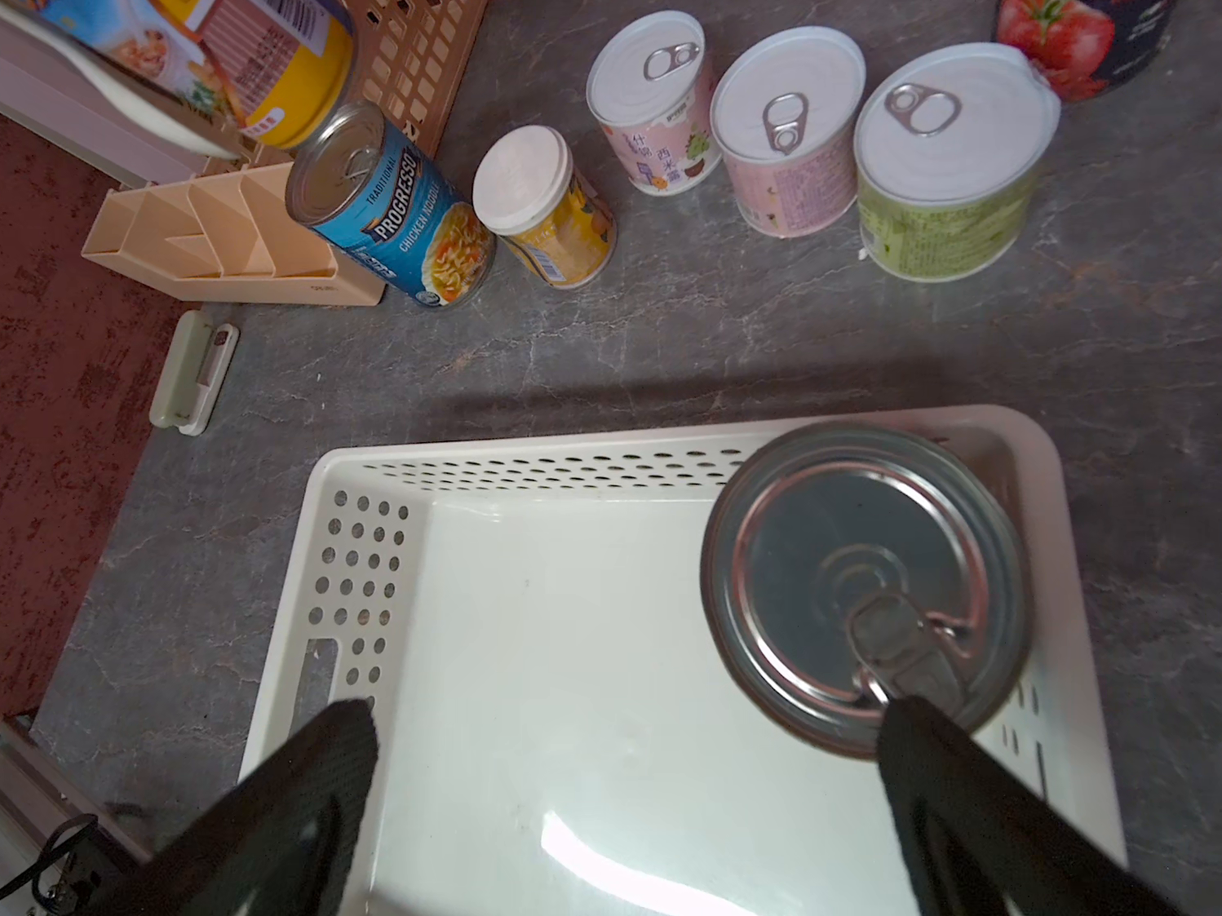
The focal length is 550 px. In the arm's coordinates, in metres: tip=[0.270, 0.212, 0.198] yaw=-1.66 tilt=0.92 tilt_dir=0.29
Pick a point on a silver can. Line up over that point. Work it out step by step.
Silver can: at (861, 567)
Spot straight below the gripper: (736, 702)
Gap right in the picture ≈ 0.038 m
Gap up in the picture ≈ 0.034 m
Picture right, in the arm's axes = (cos(yaw), sin(yaw)) = (cos(-1.66), sin(-1.66)) = (-0.089, -0.996)
Picture up, in the arm's axes = (-sin(yaw), cos(yaw)) = (0.996, -0.089)
Move = gap right * picture right + gap up * picture up = 0.038 * (-0.089, -0.996) + 0.034 * (0.996, -0.089) = (0.030, -0.041) m
Goal = tip + move = (0.270, 0.212) + (0.030, -0.041) = (0.300, 0.171) m
Length of the move = sqrt(0.030^2 + (-0.041)^2) = 0.051 m
Lined up before moving (within 0.02 m)? 0.051 >= 0.02, so no
